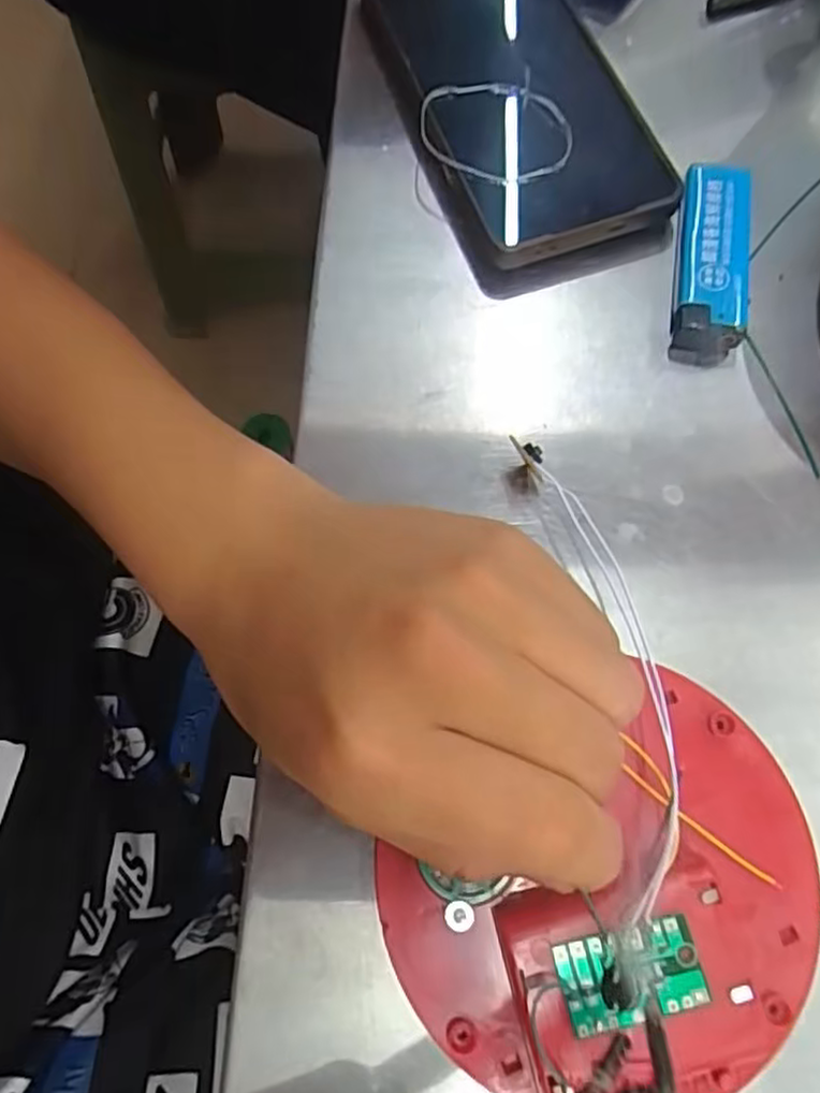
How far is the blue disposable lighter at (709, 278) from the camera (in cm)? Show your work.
Edges: (720, 165), (706, 368)
Physical size ≈ 7.5 cm
Apparent size = √((720 - 706)² + (368 - 165)²) = 203 px
Focal length ≈ 720 px
Distance from the camera = focal length · physical size / apparent size = 720 · 7.5 / 203 = 26.6 cm
